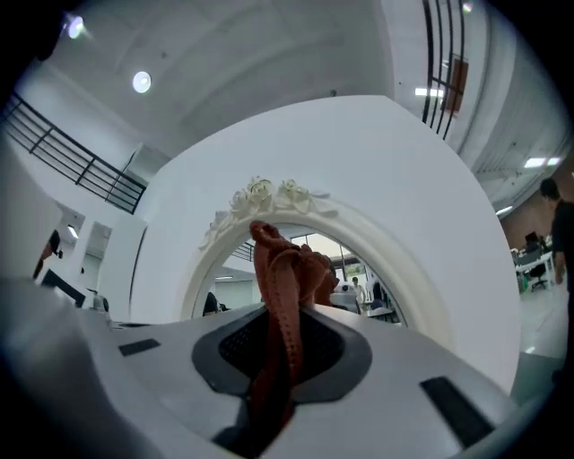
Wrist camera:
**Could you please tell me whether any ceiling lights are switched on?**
Yes, several ceiling lights are on.

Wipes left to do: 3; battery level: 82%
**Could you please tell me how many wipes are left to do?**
There are 3 wipes left to do.

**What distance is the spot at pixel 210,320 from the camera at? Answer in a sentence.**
The spot at pixel 210,320 sits 65 mm from the camera.

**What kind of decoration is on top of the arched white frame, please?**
It has raised, sculpted flowers that look like roses.

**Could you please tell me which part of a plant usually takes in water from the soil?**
The roots usually take in water from the soil.

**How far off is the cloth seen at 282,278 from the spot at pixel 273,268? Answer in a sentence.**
Measured in 3D, the distance from the spot at pixel 273,268 to the cloth seen at 282,278 is 9 mm.

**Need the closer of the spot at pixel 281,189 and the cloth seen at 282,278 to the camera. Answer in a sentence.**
Comparing how far the spot at pixel 281,189 and the cloth seen at 282,278 are from the camera, the nearer is the cloth seen at 282,278.

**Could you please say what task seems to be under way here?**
The gripper seems to be holding a reddish-brown cloth up to a mirror, perhaps to wipe it.

